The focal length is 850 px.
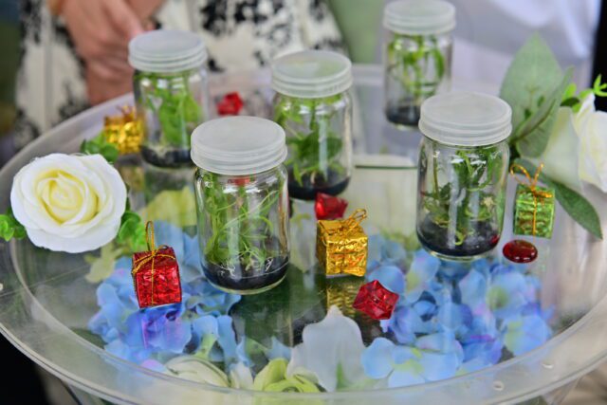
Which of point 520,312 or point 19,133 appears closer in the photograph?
point 520,312

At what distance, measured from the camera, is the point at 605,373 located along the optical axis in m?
1.45

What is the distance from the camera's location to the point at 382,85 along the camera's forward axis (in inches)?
48.8

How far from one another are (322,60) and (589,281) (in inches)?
14.6

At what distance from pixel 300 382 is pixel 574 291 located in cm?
30

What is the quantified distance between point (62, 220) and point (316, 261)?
264 mm

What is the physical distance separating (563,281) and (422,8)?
0.42 m

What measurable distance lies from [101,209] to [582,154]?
0.50 metres

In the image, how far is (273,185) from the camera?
0.81m

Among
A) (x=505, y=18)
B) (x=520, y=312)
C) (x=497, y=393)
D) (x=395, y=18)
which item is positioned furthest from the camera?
(x=505, y=18)

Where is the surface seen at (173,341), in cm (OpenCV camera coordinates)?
(-12, 13, 79)

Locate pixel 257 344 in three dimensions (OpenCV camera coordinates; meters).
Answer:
(-0.04, 0.13, 0.78)

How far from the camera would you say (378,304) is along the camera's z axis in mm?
797

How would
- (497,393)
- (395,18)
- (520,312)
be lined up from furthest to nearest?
(395,18)
(520,312)
(497,393)

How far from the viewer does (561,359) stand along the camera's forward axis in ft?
2.38

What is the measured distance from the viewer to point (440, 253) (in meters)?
0.88

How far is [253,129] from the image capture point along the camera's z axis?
80cm

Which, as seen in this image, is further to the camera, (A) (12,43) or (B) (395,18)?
(A) (12,43)

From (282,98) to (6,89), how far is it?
3.42 ft

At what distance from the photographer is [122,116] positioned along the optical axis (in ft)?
3.63

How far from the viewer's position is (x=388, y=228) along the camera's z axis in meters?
0.94

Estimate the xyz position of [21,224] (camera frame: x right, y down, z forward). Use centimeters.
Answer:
(-29, 2, 88)

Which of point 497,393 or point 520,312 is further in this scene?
point 520,312
